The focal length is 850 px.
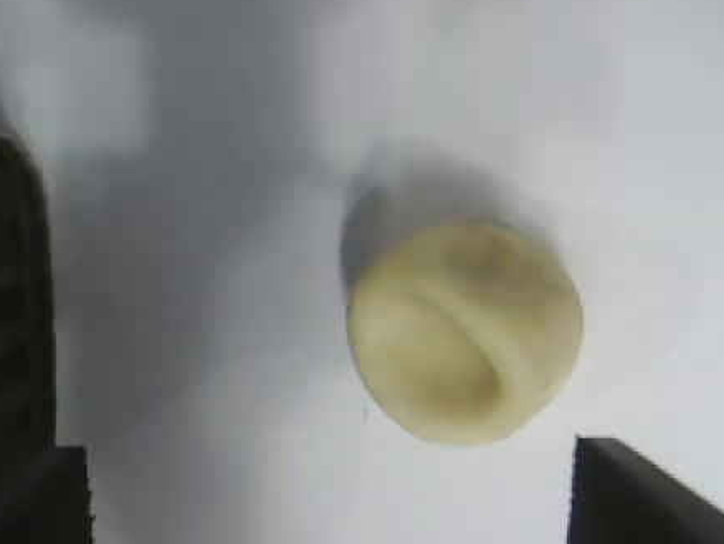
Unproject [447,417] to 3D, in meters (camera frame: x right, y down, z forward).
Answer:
(0.021, 0.036, 0.213)

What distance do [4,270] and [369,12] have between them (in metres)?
0.134

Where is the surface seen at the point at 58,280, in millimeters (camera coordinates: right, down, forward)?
(-104, 3, 287)

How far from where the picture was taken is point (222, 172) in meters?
0.271

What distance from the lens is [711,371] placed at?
0.243 m

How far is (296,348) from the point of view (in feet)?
0.886

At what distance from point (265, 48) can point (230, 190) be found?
0.046 metres

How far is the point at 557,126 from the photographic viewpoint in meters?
0.248

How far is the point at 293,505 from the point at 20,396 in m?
0.092

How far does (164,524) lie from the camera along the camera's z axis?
28.5 cm

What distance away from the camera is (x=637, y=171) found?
0.244 meters

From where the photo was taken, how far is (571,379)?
0.251m

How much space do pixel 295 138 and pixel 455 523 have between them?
129mm

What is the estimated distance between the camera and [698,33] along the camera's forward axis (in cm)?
24.2

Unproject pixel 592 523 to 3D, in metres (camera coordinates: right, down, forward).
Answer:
(0.030, 0.033, 0.113)

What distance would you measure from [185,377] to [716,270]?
0.165 meters

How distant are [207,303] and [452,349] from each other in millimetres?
99

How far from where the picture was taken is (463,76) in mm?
254
